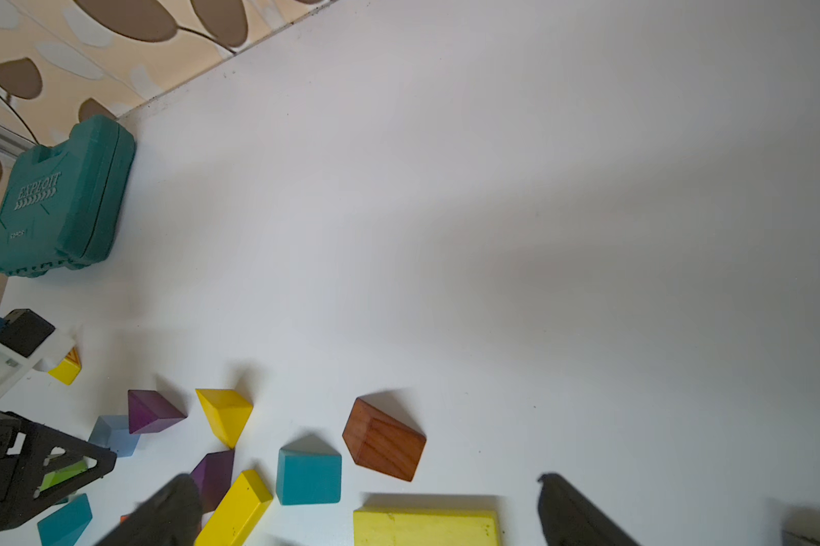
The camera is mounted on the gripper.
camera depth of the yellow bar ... 203 mm
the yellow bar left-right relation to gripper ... right
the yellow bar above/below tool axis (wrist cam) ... 122 mm down
